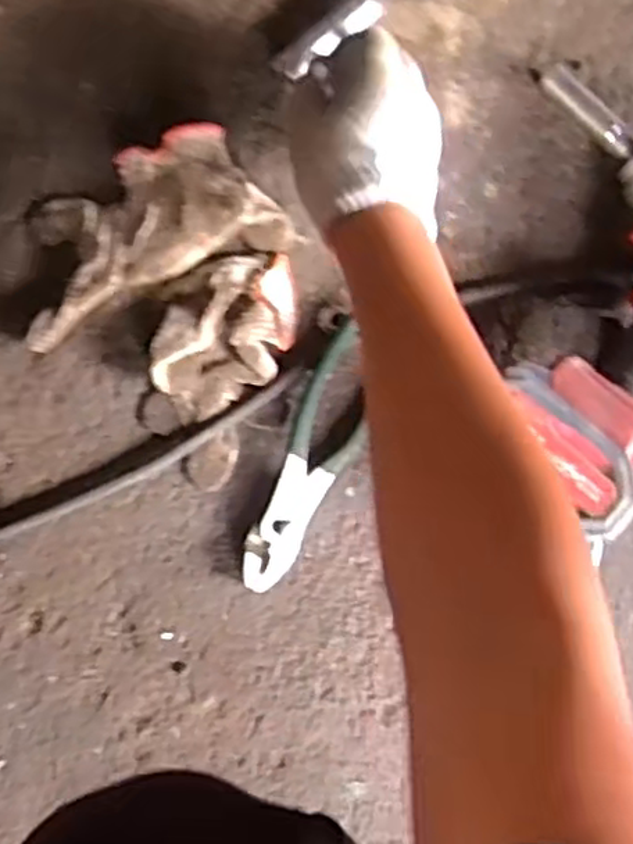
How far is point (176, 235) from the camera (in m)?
0.570
